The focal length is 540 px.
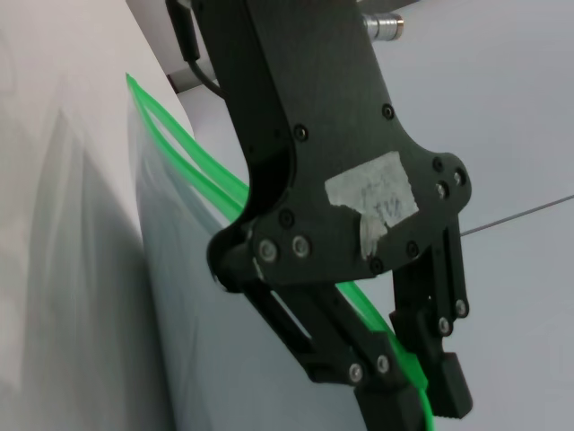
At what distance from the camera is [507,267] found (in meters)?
0.520

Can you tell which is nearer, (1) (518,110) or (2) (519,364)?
(2) (519,364)

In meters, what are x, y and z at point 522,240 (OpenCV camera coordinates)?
(0.224, 0.023, 0.536)

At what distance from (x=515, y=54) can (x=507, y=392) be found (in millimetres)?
466

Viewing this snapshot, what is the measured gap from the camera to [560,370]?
0.448 m

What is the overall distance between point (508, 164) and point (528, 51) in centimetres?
20.8

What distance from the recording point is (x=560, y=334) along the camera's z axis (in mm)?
468

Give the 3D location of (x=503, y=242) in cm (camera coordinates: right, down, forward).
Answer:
(20.7, 2.6, 53.8)

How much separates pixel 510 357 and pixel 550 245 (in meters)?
0.128

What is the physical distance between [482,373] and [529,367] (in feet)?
0.124

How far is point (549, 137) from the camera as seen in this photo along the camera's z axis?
617 mm

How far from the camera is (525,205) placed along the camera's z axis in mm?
565

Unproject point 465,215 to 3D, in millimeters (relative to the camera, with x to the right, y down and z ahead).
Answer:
(181, -1, 573)

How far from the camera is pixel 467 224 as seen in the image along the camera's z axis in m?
0.566

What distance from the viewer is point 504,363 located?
0.461 meters

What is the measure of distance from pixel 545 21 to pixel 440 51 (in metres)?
0.146

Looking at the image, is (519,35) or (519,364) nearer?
(519,364)

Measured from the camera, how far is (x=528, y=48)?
2.366ft

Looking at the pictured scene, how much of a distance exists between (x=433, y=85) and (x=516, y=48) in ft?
0.407

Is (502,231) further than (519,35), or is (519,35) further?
(519,35)

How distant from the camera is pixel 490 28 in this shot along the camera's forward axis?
0.765 m
